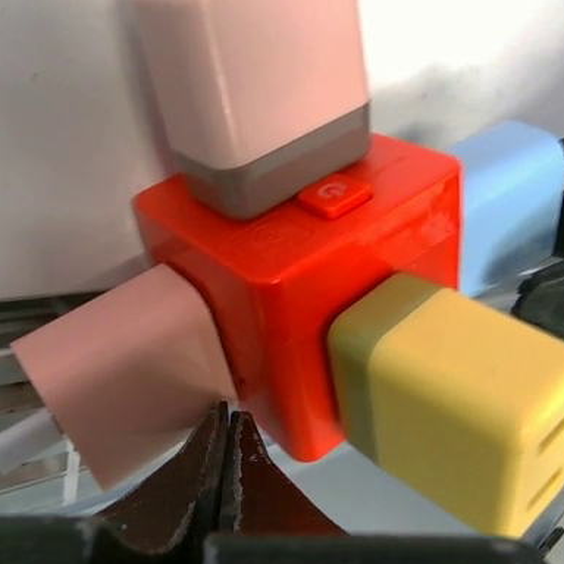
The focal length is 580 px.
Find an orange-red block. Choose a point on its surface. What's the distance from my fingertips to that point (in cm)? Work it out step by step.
Where the fingertips would meet: at (231, 420), depth: about 14.9 cm
Orange-red block: at (278, 273), depth: about 11.1 cm
Ahead = object depth - fingertip depth = 11.1 - 14.9 = -3.8 cm
Right of the fingertips: about 1.0 cm
Down from the fingertips: about -3.3 cm
Straight-line distance = sqrt(ahead^2 + right^2 + down^2) = sqrt((-3.8)^2 + 1.0^2 + (-3.3)^2) = 5.1 cm
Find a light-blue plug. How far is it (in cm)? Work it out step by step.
Pixel: (513, 160)
Opposite edges: (504, 122), (517, 271)
Span in the image = sqrt((517 - 504)^2 + (271 - 122)^2) = 150 px
Real span: about 4.3 cm
Distance = focal length * real span / span in the image = 580 * 4.3 / 150 = 16.6 cm
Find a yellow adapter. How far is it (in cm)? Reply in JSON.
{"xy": [464, 400], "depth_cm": 10.4}
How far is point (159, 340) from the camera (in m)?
0.129
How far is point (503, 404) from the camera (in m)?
0.100
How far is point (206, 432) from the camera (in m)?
0.122
